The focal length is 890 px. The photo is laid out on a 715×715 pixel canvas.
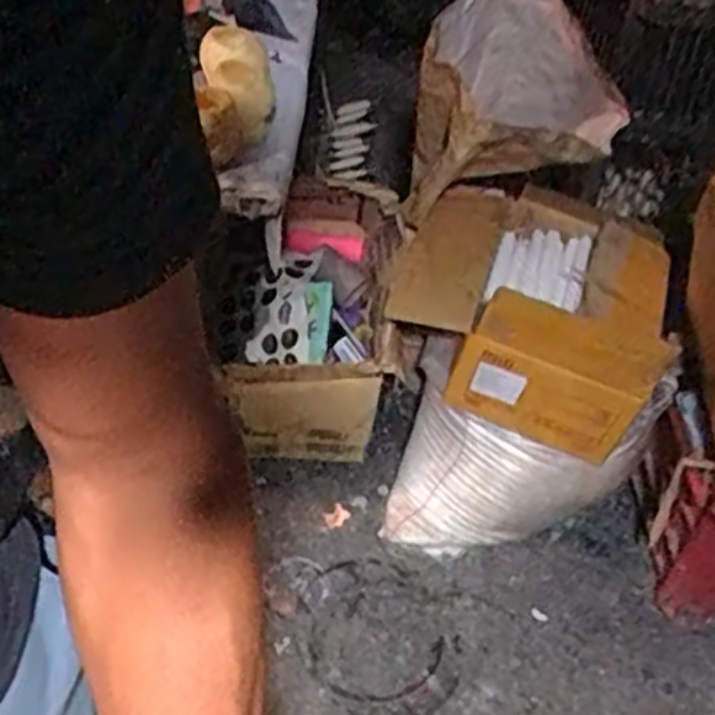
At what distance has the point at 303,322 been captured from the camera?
1.36 metres

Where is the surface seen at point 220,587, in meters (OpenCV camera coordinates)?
(-0.058, 0.098, 0.377)

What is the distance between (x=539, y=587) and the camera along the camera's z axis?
4.515ft

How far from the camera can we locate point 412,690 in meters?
1.25

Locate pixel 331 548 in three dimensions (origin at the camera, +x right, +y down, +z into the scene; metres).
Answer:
(-0.041, 0.300, 1.389)

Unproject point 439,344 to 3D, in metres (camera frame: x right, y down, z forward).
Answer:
(0.122, -0.020, 1.324)

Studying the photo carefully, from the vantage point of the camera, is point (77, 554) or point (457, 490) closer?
point (77, 554)

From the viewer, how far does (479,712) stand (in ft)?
4.09

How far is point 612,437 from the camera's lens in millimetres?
1256

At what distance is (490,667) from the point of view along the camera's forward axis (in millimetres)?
1294

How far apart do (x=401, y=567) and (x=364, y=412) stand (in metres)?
0.25

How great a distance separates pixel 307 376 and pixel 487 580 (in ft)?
1.38

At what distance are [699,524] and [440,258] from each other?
539mm

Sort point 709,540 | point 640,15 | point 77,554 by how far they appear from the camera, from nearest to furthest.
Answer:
1. point 77,554
2. point 709,540
3. point 640,15

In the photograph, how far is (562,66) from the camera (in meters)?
1.35

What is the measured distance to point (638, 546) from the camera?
4.758ft

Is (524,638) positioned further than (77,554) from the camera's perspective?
Yes

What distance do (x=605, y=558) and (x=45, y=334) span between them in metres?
1.26

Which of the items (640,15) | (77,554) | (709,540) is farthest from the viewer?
(640,15)

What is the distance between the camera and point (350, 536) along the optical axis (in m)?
1.41

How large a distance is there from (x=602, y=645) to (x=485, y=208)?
0.69 metres

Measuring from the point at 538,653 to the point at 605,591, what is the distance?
146 millimetres

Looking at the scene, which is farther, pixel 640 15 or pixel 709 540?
pixel 640 15
